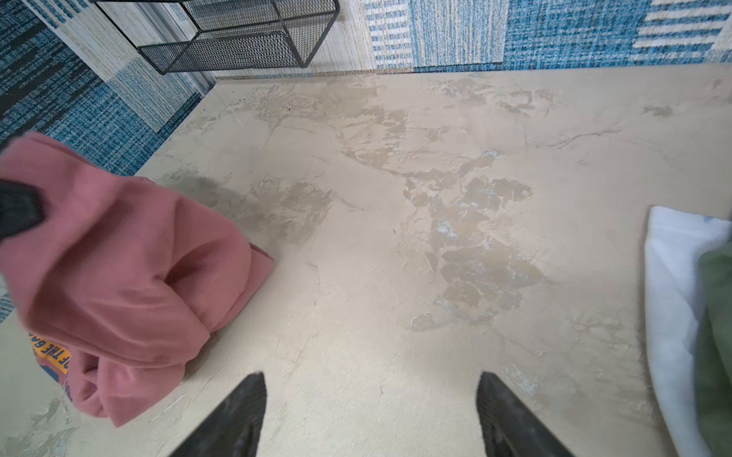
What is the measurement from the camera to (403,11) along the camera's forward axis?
0.406 meters

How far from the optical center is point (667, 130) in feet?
0.878

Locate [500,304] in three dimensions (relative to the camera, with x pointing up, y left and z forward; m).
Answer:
(-0.059, -0.110, 0.233)

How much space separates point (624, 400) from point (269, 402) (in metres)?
0.262

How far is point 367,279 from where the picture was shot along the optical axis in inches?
11.03

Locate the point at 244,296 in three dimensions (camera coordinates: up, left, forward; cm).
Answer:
(-6.6, 12.5, 29.6)

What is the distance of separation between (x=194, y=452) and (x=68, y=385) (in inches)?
10.92

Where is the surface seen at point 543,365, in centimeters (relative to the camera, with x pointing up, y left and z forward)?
(-9.3, -12.8, 20.3)

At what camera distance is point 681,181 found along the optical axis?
24.0 cm

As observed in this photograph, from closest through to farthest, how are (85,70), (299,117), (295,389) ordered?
1. (295,389)
2. (299,117)
3. (85,70)

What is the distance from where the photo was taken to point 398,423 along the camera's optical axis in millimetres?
212

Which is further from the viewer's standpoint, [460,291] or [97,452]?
[97,452]

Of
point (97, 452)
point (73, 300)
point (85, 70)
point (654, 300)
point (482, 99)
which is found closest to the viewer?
point (73, 300)

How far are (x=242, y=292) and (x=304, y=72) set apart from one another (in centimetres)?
41.4

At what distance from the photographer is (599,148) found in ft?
0.914

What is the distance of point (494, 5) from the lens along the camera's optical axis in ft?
1.176

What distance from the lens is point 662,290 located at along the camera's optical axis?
19.6cm

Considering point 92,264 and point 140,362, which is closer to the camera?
point 92,264

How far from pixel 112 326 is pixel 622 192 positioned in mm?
401

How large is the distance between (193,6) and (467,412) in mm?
709

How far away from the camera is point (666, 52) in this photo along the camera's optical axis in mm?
325

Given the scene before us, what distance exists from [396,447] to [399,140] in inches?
11.90

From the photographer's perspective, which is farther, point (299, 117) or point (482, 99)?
point (299, 117)
